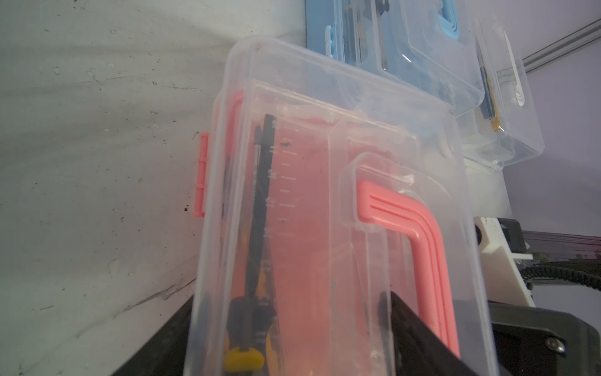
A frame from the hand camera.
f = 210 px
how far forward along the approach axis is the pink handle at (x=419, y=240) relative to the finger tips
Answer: Estimated 1.3 cm.
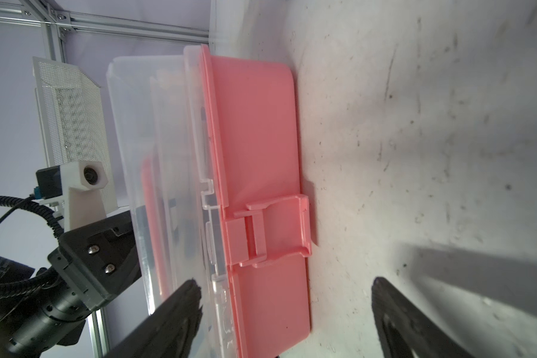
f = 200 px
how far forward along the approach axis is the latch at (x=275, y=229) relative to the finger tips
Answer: Estimated 6.0 cm.
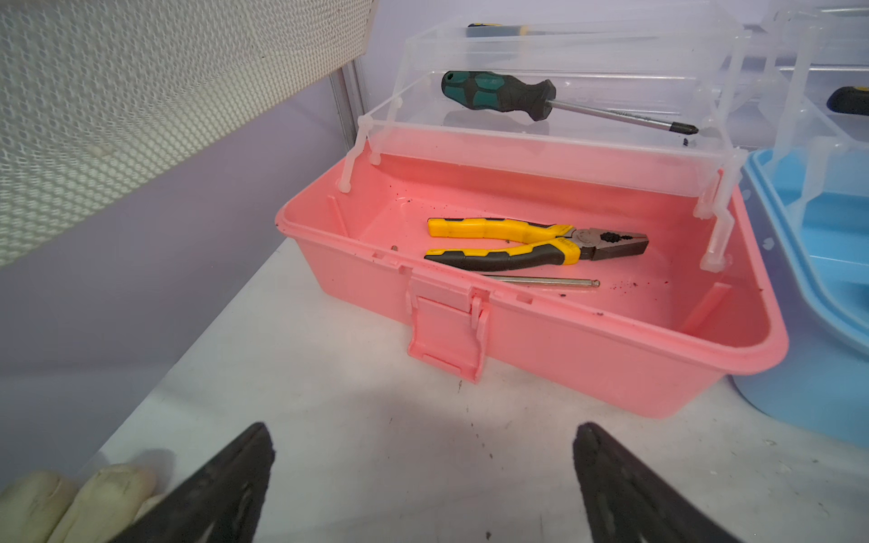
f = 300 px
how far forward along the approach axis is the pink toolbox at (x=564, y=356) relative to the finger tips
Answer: Estimated 5.5 cm.
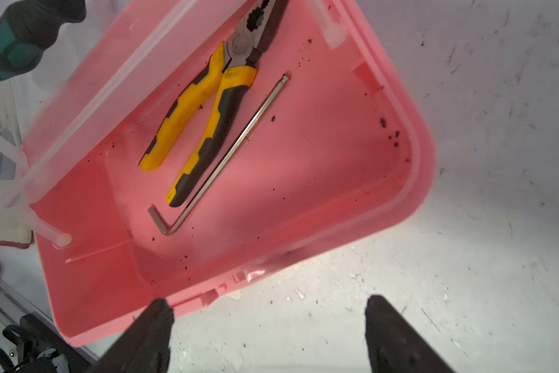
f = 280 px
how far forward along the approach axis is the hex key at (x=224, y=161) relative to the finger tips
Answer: Estimated 12.8 cm.
